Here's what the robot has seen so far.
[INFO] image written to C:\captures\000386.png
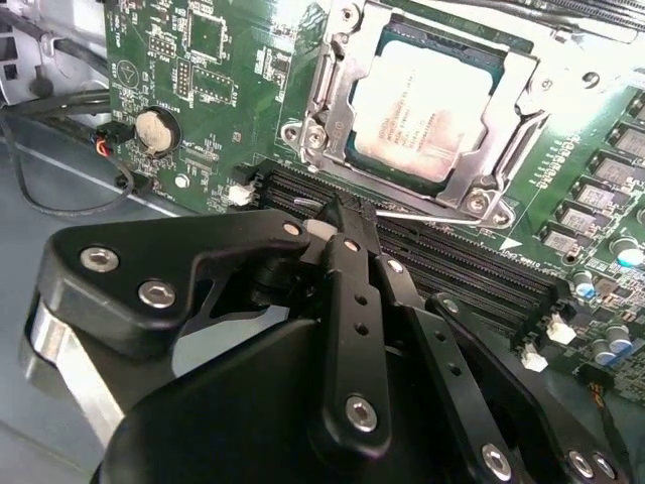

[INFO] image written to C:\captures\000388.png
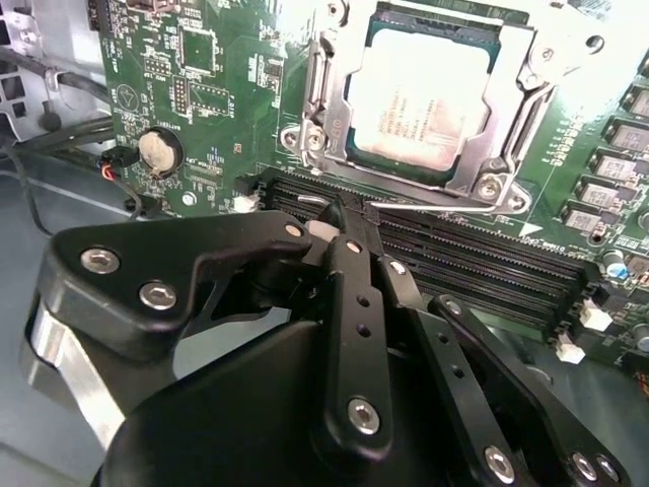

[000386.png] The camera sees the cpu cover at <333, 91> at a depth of 5.9in.
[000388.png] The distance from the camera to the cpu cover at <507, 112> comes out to 5.2in.
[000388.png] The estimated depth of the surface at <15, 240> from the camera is 7.6in.
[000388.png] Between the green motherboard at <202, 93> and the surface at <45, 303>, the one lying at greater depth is the green motherboard at <202, 93>.
